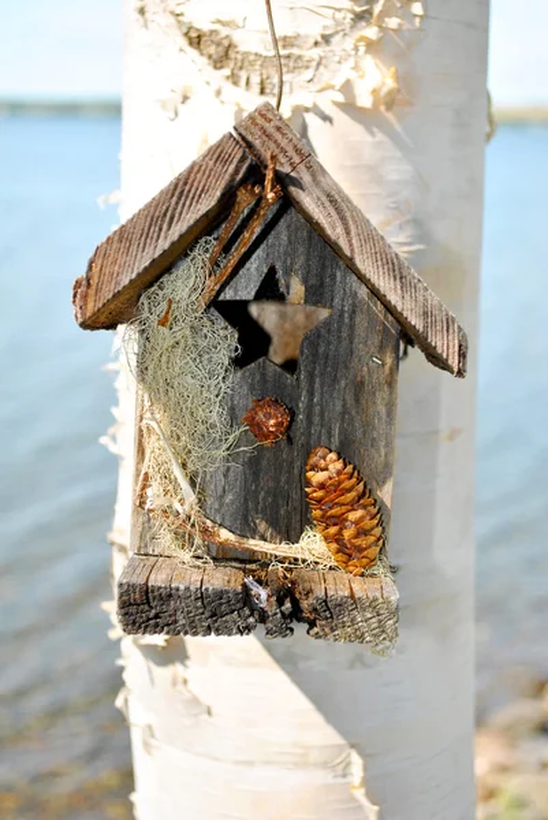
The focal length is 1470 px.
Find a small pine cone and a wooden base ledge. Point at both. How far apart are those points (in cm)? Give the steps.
Small pine cone: at (343, 510), depth ≈ 49.3 cm
Wooden base ledge: at (254, 602), depth ≈ 48.4 cm
Gap across the image ≈ 4.2 cm
Depth gap = 49.3 - 48.4 = 0.9 cm
Straight-line distance = √(gap across the image² + depth gap²) = √(4.2² + 0.9²) = 4.3 cm
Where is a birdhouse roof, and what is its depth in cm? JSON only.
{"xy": [216, 197], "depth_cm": 47.4}
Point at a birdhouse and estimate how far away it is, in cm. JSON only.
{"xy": [263, 395], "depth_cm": 50.8}
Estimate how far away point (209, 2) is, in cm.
52.1
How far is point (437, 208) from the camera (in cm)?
55.2
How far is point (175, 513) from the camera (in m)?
0.511
